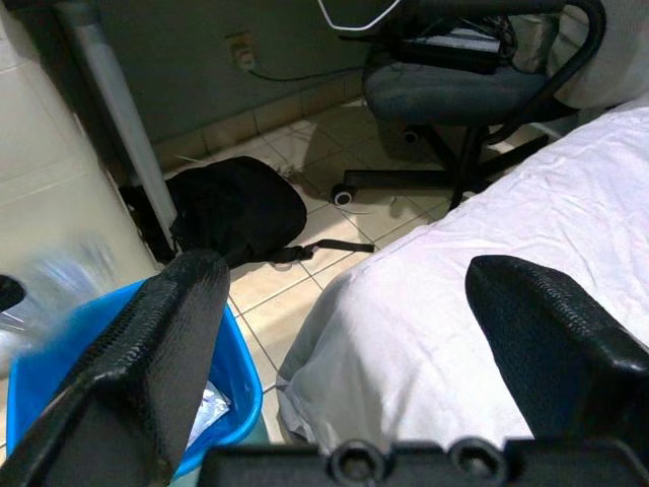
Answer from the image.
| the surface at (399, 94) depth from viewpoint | 773 mm |
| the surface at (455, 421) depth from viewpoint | 278 mm |
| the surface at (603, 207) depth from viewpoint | 415 mm |
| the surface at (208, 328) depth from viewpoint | 85 mm |
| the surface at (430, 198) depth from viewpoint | 1080 mm |
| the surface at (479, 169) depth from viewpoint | 936 mm |
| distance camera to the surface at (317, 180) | 1188 mm |
